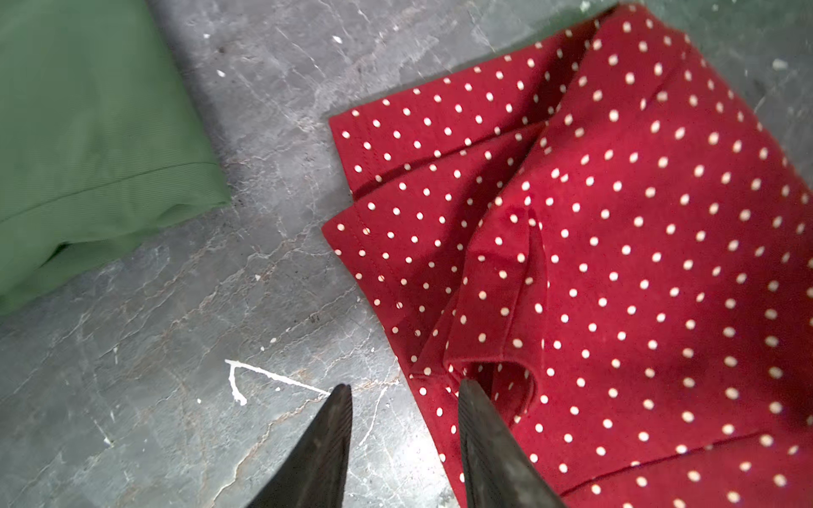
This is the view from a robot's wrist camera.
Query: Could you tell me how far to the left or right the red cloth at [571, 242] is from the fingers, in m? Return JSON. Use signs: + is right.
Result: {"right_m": 0.082}
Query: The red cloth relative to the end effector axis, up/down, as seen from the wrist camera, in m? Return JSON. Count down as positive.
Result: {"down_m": -0.024}
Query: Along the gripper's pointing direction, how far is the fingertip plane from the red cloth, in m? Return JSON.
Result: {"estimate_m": 0.064}
